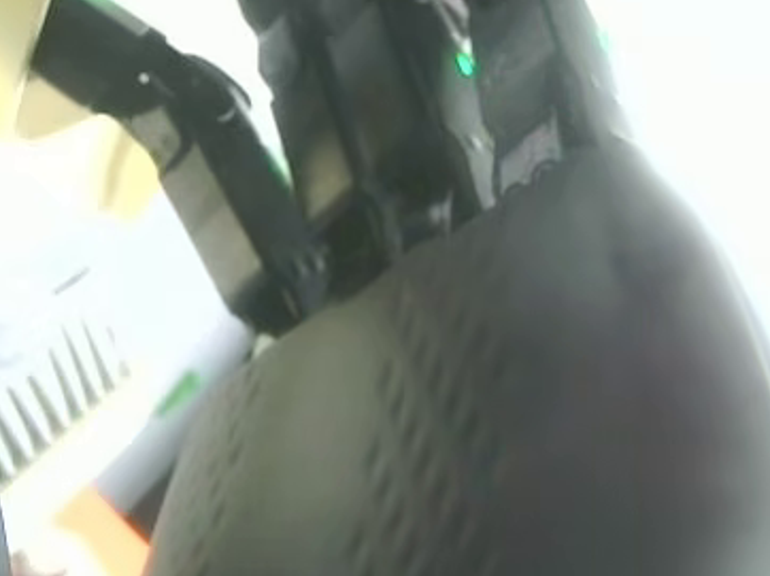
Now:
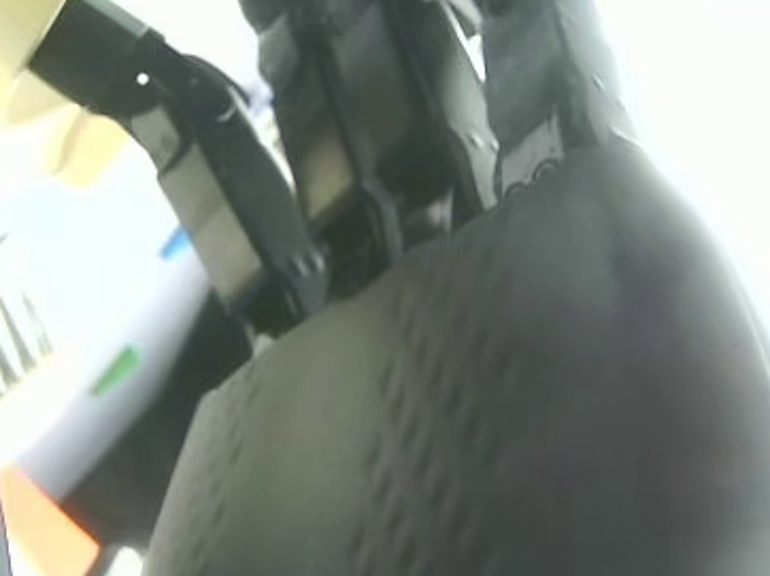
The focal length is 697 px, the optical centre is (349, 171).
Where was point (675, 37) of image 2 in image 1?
[727, 72]
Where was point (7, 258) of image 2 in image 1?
[93, 287]
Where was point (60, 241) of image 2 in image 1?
[138, 271]
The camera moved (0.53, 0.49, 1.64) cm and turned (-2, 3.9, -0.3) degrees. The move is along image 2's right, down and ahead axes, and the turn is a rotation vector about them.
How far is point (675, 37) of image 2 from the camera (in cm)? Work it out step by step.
Same point in image 1: (727, 72)
Lens distortion: small
Corrected for the turn = (727, 72) rotated by (2, -3.9, 0.3) degrees = (670, 53)
Disparity in y = 53 − 37 = 16 px
Pixels from centre = 53 − 171 = -118 px
Depth = (focal length × move down − pixels from centre × move ahead) ÷ disparity = (697 × 0.49 − (-118) × 1.64) ÷ 16 = (341.53 − (-193.52)) ÷ 16 = 535.05 ÷ 16 = 33.4 cm
